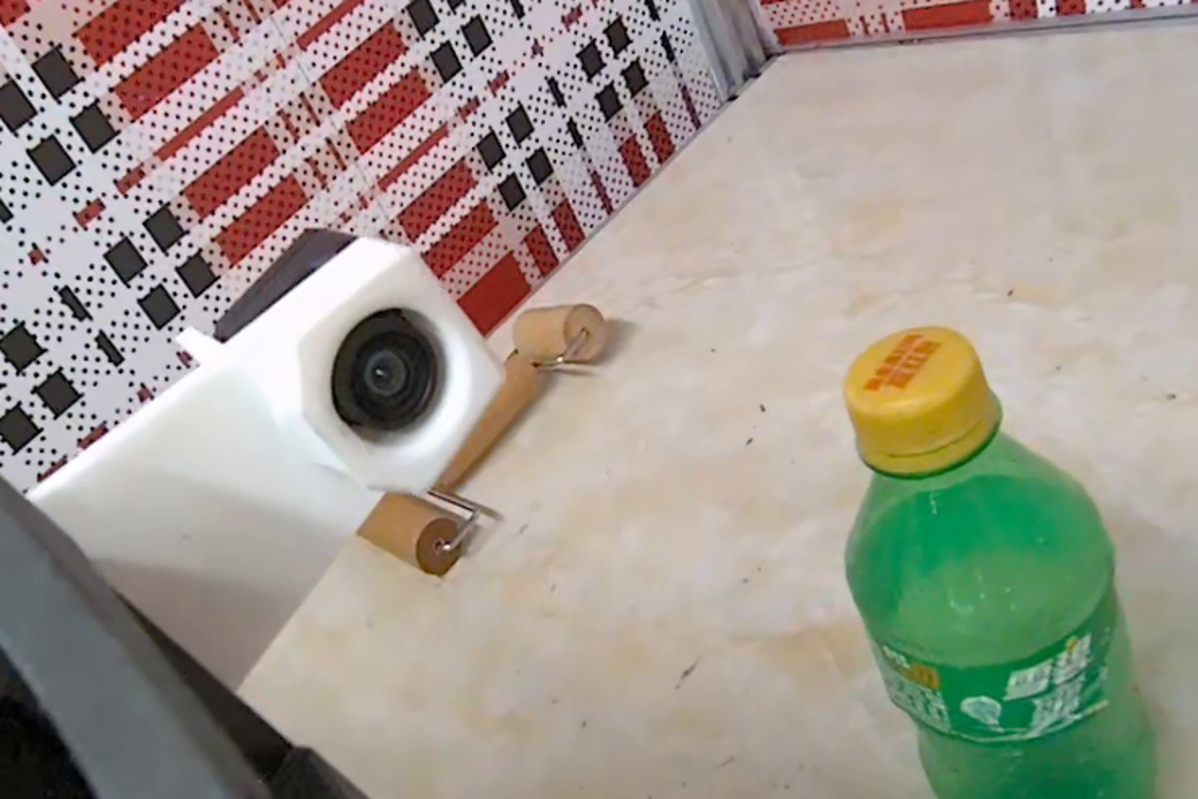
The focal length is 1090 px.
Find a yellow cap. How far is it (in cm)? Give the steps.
Position in the image: (920, 395)
Endpoints: (889, 337), (946, 466)
Size in pixels = √((946 − 889)² + (466 − 337)²) = 141 px
Physical size ≈ 3.1 cm
Distance from the camera = focal length × physical size / size in pixels = 1090 × 3.1 / 141 = 24.0 cm
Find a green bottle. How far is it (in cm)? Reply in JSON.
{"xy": [985, 570], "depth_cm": 25.6}
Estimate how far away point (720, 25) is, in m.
0.853
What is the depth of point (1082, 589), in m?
0.256
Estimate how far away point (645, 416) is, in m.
0.574
